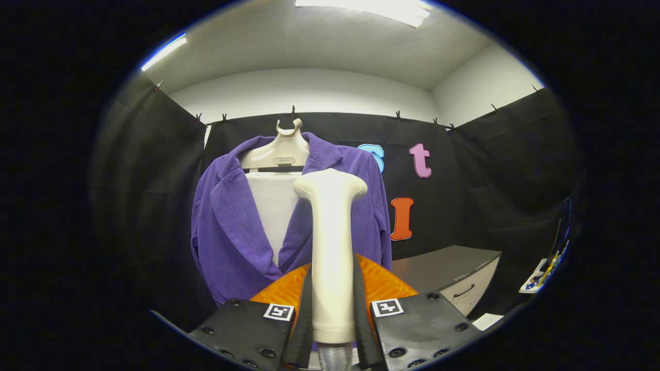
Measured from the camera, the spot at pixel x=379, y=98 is 165 centimetres away.
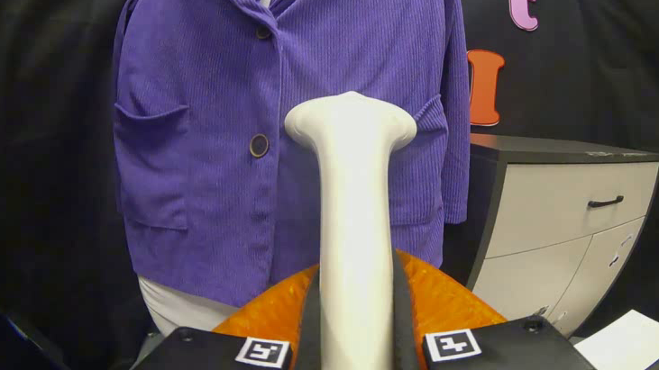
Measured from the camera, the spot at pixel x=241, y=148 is 27 centimetres away.
